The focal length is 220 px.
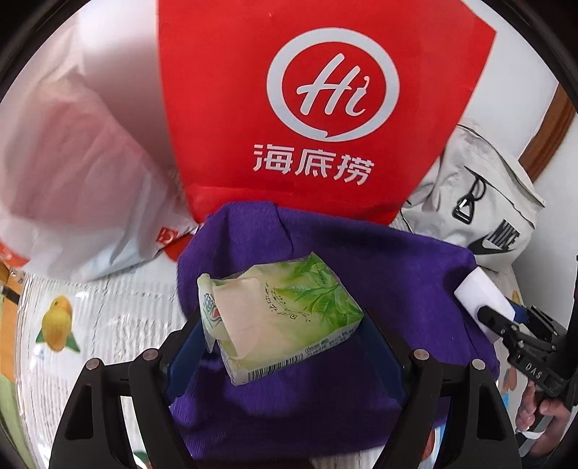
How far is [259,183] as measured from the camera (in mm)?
183

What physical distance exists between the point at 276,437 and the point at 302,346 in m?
0.111

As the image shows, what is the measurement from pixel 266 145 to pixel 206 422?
20.4 cm

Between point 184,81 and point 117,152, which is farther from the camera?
point 117,152

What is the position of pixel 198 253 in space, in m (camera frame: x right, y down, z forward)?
(-0.066, 0.002, 0.161)

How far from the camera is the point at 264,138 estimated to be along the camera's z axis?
14.4cm

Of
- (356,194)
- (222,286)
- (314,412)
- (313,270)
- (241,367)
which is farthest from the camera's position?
(356,194)

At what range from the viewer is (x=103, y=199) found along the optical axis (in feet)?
0.391

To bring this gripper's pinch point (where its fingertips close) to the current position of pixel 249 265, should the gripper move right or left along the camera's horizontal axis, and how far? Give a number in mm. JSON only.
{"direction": "left", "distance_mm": 33}

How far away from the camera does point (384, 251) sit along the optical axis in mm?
234

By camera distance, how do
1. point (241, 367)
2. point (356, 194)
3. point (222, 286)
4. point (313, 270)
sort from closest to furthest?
point (241, 367), point (222, 286), point (313, 270), point (356, 194)

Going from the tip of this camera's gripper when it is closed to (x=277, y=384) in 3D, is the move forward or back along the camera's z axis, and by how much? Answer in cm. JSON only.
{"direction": "forward", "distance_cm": 2.6}

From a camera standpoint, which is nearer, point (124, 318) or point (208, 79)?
point (208, 79)

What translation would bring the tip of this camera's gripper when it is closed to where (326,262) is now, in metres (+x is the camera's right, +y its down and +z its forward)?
(0.042, -0.022, 0.090)

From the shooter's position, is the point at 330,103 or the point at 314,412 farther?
the point at 314,412

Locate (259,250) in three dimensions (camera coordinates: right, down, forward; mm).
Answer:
(-24, 0, 203)

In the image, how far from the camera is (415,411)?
1.66 inches

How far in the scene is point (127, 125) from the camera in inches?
7.20

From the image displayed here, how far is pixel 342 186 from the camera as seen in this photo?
0.185 metres

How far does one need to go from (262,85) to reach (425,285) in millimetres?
262

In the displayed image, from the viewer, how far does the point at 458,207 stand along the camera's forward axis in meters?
0.210

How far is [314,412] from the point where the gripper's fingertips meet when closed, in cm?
10.3

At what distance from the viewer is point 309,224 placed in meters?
0.210

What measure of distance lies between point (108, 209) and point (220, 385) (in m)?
0.161

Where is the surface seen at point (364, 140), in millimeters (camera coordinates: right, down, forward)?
(59, -81, 143)

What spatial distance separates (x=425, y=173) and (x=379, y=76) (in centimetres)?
10.7

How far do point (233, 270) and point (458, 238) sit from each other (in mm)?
282
